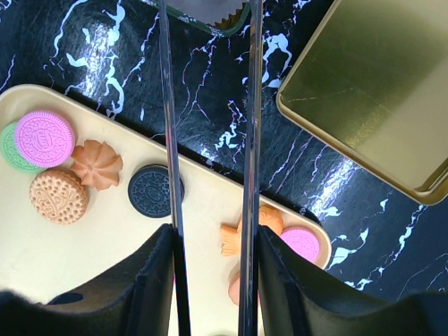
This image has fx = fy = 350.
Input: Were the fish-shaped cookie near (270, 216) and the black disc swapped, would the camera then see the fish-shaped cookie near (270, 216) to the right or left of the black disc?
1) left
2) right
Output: 1
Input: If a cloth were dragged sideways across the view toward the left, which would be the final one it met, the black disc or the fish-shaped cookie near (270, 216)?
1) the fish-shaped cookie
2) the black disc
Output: 2
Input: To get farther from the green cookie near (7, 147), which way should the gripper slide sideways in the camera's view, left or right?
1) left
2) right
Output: 2
